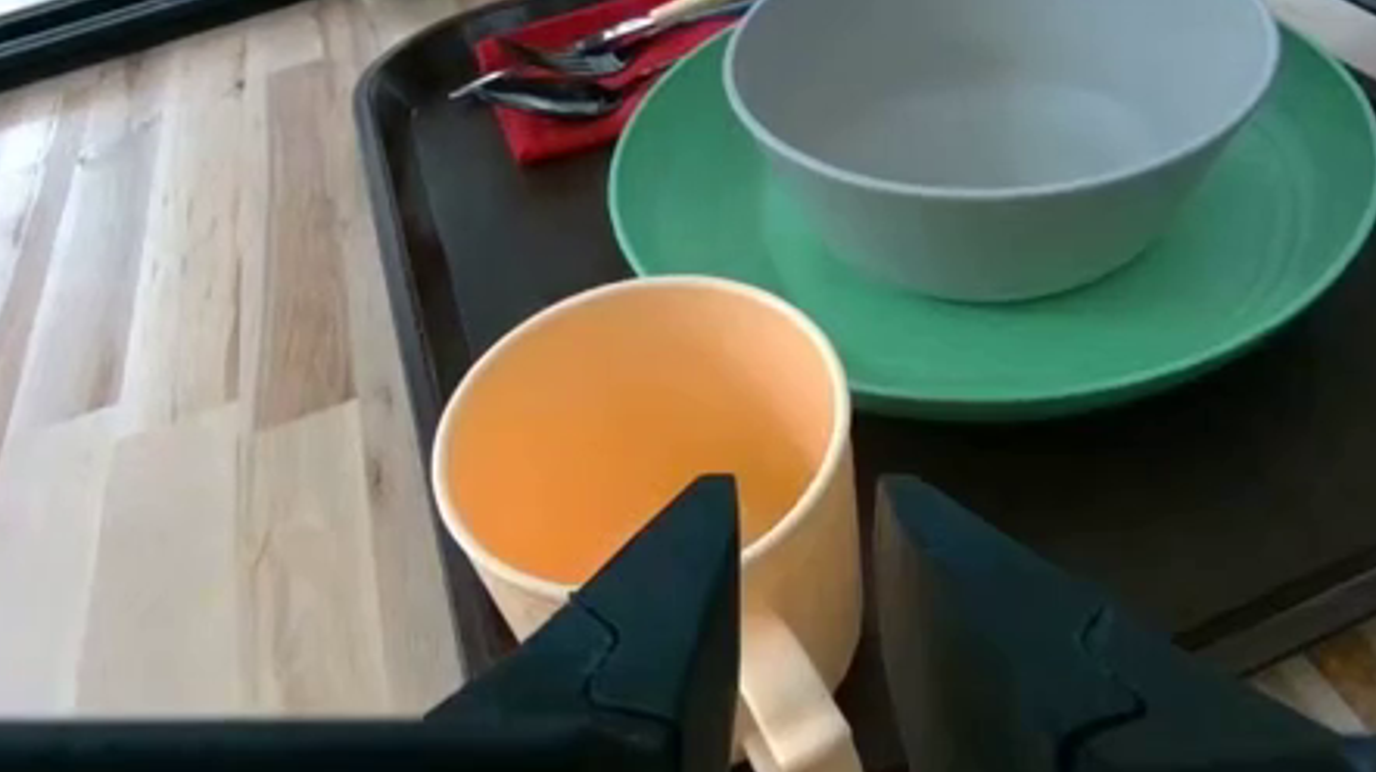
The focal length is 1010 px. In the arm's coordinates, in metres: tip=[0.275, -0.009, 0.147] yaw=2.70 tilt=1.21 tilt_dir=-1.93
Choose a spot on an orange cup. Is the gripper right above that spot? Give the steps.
Orange cup: pixel (633, 459)
Spot straight below the gripper: below the picture
Error right in the picture ≈ -0.058 m
Error up in the picture ≈ 0.110 m
Picture right, in the arm's axes = (cos(yaw), sin(yaw)) = (cos(2.70), sin(2.70)) = (-0.904, 0.427)
Picture up, in the arm's axes = (-sin(yaw), cos(yaw)) = (-0.427, -0.904)
Move = error right × picture right + error up × picture up = -0.058 × (-0.904, 0.427) + 0.110 × (-0.427, -0.904) = (0.005, -0.124) m
New position = tip + move = (0.275, -0.009) + (0.005, -0.124) = (0.280, -0.133) m
Distance to move = √(0.005² + (-0.124)²) = 0.124 m
Lined up (within 0.02 m)? 0.124 ≥ 0.02, so no
